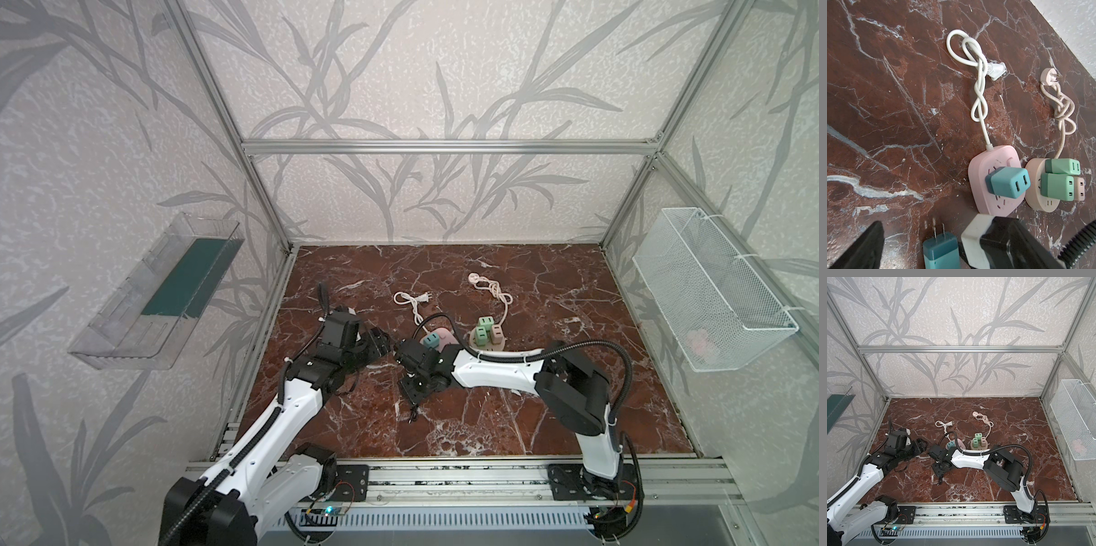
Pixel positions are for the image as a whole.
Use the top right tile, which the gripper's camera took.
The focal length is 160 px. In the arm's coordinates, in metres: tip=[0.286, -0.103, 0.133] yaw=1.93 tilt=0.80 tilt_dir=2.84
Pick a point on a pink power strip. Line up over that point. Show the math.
Pink power strip: at (983, 169)
Spot straight below the gripper: (891, 196)
Error right in the image ≈ 0.121 m
Error up in the image ≈ 0.028 m
Image right, in the arm's axes = (cos(yaw), sin(yaw)) = (cos(1.93), sin(1.93)) = (-0.352, 0.936)
Image up, in the arm's axes = (-sin(yaw), cos(yaw)) = (-0.936, -0.352)
Move = error right × image right + error up × image up = 0.121 × (-0.352, 0.936) + 0.028 × (-0.936, -0.352) = (-0.069, 0.103) m
Target = tip + move = (0.286, -0.103) + (-0.069, 0.103) = (0.217, 0.000) m
Length of the move = √((-0.069)² + 0.103²) = 0.124 m
Lined up before the move (within 0.02 m)? 0.124 ≥ 0.02, so no
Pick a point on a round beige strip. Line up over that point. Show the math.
Round beige strip: at (1040, 205)
Spot straight below the gripper: (891, 196)
Error right in the image ≈ 0.269 m
Error up in the image ≈ -0.038 m
Image right, in the arm's axes = (cos(yaw), sin(yaw)) = (cos(1.93), sin(1.93)) = (-0.352, 0.936)
Image up, in the arm's axes = (-sin(yaw), cos(yaw)) = (-0.936, -0.352)
Move = error right × image right + error up × image up = 0.269 × (-0.352, 0.936) + (-0.038) × (-0.936, -0.352) = (-0.059, 0.265) m
Target = tip + move = (0.286, -0.103) + (-0.059, 0.265) = (0.227, 0.162) m
Length of the move = √((-0.059)² + 0.265²) = 0.271 m
Lined up before the move (within 0.02 m)? 0.271 ≥ 0.02, so no
